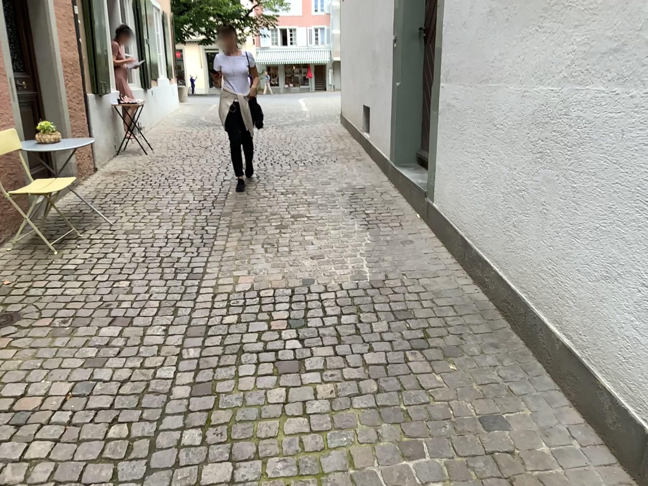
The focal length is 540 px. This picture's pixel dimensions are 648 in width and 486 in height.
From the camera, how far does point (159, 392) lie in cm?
235

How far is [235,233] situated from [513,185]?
2.41 meters

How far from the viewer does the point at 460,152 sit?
11.2 ft

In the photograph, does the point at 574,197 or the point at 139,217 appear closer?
the point at 574,197

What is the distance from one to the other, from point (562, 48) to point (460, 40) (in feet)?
4.40

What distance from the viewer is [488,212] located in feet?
9.69

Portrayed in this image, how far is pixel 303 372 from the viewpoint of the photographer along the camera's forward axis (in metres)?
2.43

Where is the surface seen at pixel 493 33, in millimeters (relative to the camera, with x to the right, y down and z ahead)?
(921, -1107, 2836)

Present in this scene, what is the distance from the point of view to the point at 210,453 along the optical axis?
1.97 meters

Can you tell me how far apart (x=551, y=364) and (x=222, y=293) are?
1.88 m

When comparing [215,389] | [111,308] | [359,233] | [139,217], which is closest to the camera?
[215,389]

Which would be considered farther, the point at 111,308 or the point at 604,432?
the point at 111,308

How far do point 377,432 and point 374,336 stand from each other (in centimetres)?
73

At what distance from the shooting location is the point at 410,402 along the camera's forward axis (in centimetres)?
219

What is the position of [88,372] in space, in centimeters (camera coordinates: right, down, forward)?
(-106, 59, 247)

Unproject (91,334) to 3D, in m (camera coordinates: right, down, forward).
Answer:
(-1.18, 0.47, 2.80)

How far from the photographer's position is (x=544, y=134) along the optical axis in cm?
229

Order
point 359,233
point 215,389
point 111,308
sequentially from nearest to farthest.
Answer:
point 215,389, point 111,308, point 359,233

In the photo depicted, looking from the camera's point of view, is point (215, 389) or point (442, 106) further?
point (442, 106)

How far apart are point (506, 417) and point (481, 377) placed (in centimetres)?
29

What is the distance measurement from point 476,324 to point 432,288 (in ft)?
1.62

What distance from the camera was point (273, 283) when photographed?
3.41m

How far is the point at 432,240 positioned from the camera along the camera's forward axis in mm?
4051
